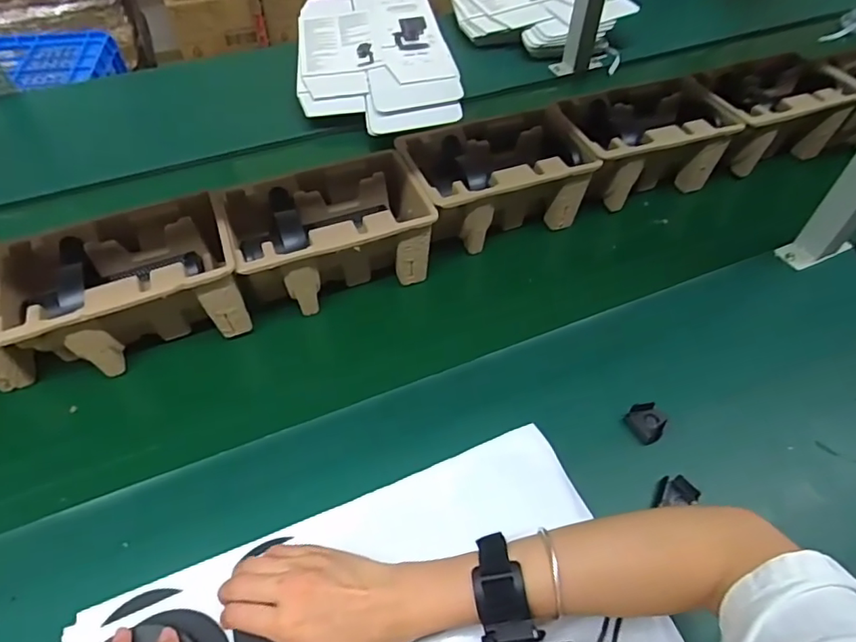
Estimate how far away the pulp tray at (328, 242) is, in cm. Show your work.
Edges: (234, 262), (437, 210)
Real size ≈ 24.9 cm
Apparent size = √((437 − 234)² + (262 − 210)²) = 210 px
Focal length ≈ 540 px
Depth = focal length × real size ÷ apparent size = 540 × 24.9 ÷ 210 = 64.0 cm
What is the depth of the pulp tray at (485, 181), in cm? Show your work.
Edges: (436, 209), (602, 161)
Real size ≈ 22.5 cm
Apparent size = √((602 − 436)² + (209 − 161)²) = 173 px
Depth = focal length × real size ÷ apparent size = 540 × 22.5 ÷ 173 = 70.2 cm
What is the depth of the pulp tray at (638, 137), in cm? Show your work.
Edges: (555, 111), (744, 127)
Real size ≈ 26.6 cm
Apparent size = √((744 − 555)² + (127 − 111)²) = 190 px
Depth = focal length × real size ÷ apparent size = 540 × 26.6 ÷ 190 = 75.6 cm
